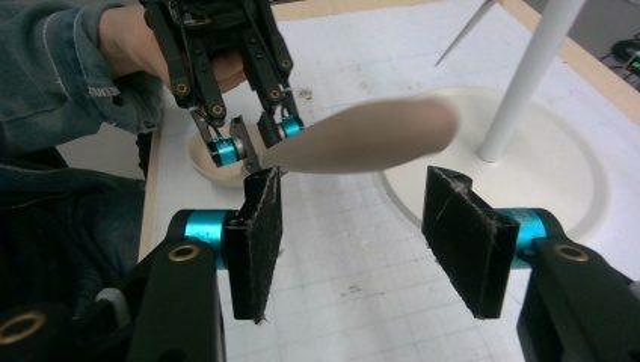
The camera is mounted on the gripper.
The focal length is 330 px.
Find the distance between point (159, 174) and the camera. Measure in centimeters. Close to 33.2 cm.
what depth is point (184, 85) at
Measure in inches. The depth is 7.4 in.
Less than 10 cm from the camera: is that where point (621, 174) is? No.
